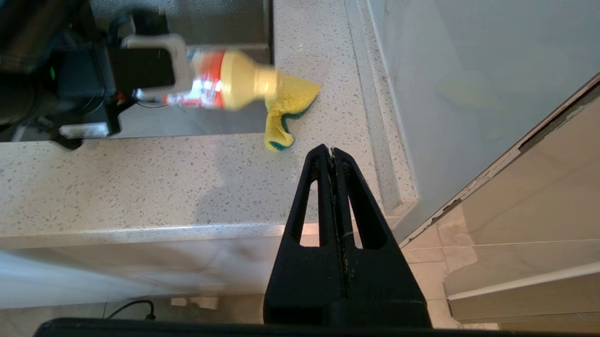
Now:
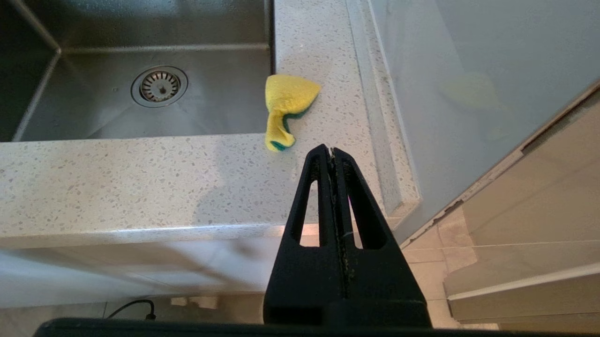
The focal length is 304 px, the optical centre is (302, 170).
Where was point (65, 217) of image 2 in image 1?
[64, 217]
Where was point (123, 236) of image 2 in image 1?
[122, 236]
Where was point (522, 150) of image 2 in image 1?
[519, 147]
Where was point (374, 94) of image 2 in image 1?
[372, 93]
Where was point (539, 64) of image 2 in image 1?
[536, 62]
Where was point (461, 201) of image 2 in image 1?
[459, 200]
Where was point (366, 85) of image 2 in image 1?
[365, 85]
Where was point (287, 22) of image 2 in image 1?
[286, 21]
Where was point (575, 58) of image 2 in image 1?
[572, 56]
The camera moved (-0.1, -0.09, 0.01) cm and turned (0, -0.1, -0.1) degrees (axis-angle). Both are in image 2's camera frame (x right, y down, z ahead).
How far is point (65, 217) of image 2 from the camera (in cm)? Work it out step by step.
Match in image 1: (64, 217)
Lens distortion: small
Corrected for the turn = (64, 217) rotated by (0, 0.1, 0.1) degrees = (65, 217)
Disparity in x = 65 - 65 = 0 px, too small to triangulate
Estimated depth ≈ 29.8 cm
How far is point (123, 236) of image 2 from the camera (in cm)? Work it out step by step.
Match in image 1: (122, 236)
Lens distortion: small
Corrected for the turn = (122, 236) rotated by (0, 0.1, 0.1) degrees = (123, 236)
Disparity in x = 123 - 123 = 0 px, too small to triangulate
Estimated depth ≈ 30.0 cm
